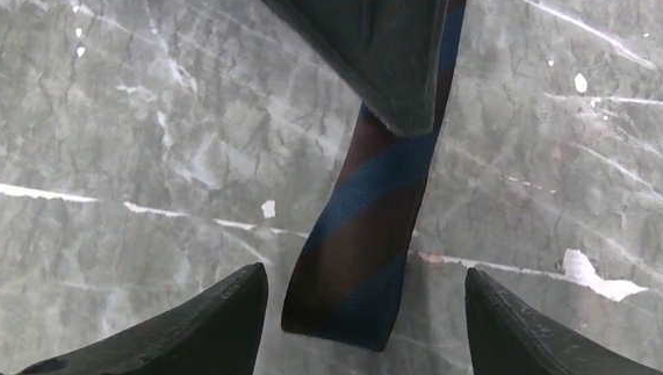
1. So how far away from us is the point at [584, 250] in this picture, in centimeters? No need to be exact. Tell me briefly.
The point at [584, 250] lies at roughly 19 cm from the camera.
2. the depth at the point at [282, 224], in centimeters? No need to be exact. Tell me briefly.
The point at [282, 224] lies at roughly 21 cm from the camera.
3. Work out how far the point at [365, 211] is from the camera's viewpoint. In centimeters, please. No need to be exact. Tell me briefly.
The distance from the camera to the point at [365, 211] is 16 cm.
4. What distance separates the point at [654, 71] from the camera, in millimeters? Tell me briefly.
The camera sees the point at [654, 71] at a depth of 204 mm.
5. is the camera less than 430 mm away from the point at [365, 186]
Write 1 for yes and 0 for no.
1
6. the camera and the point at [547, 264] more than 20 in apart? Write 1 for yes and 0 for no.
0
